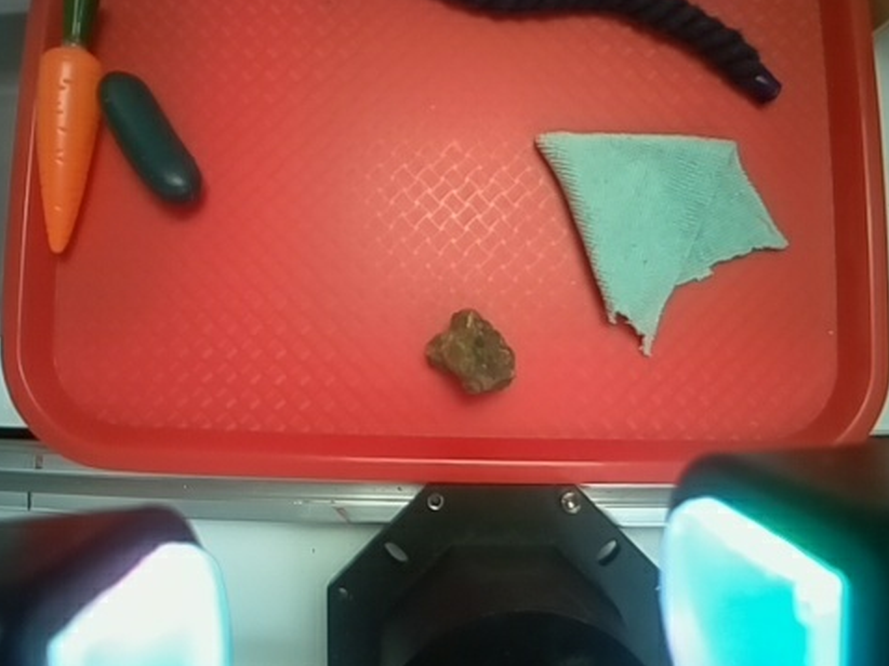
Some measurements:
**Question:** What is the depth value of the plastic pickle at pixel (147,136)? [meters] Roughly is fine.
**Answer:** 0.26

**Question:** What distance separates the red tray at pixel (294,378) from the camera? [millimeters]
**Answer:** 279

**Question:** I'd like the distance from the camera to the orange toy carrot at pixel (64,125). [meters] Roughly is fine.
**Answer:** 0.27

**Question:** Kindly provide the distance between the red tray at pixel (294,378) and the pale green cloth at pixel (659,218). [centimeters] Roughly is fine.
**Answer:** 18

